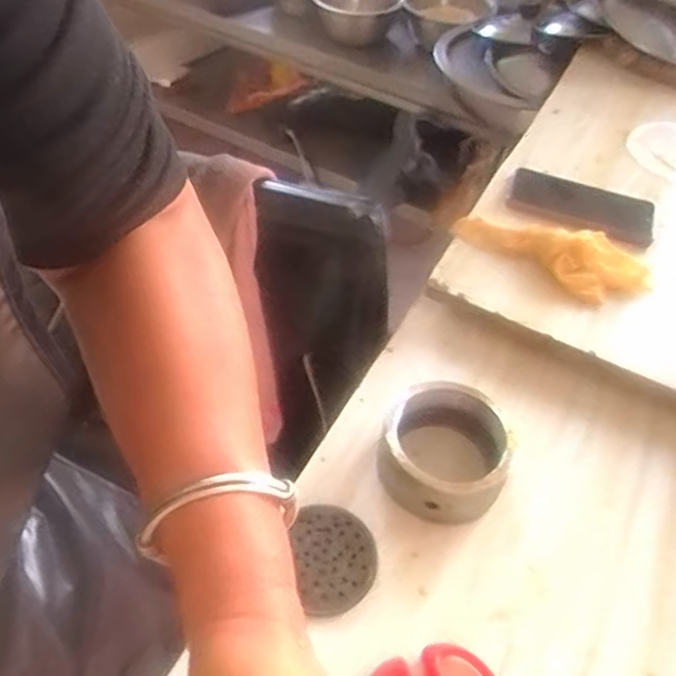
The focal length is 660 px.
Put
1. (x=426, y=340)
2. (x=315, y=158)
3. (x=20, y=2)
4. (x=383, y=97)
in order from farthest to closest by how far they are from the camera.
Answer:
(x=315, y=158), (x=383, y=97), (x=426, y=340), (x=20, y=2)

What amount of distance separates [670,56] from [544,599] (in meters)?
0.973

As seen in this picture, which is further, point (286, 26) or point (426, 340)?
point (286, 26)

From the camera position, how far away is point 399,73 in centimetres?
143.9

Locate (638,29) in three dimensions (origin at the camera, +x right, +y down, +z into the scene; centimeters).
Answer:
(49.8, -51.1, 109.8)

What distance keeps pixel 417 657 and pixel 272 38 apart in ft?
4.858

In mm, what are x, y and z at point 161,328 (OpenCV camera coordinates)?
(-80, -4, 300)

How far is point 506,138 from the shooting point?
1.255 m

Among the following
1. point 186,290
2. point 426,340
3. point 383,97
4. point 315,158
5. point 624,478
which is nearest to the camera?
point 186,290

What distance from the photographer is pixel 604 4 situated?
44.55 inches

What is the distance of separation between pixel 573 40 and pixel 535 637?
1086 millimetres

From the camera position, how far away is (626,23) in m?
1.113

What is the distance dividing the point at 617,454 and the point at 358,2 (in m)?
1.238

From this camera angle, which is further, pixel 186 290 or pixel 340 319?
pixel 340 319

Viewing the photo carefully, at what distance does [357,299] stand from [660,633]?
41.7 centimetres

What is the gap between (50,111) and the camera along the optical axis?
0.242 metres

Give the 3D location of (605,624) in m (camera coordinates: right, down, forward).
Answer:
(0.192, 0.205, 0.475)

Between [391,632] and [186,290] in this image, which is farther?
[391,632]

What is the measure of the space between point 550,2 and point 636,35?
329mm

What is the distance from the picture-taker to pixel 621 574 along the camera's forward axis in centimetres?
50.5

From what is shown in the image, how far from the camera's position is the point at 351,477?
0.557m

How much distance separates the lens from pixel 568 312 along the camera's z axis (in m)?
0.636

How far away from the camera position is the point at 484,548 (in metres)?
0.514
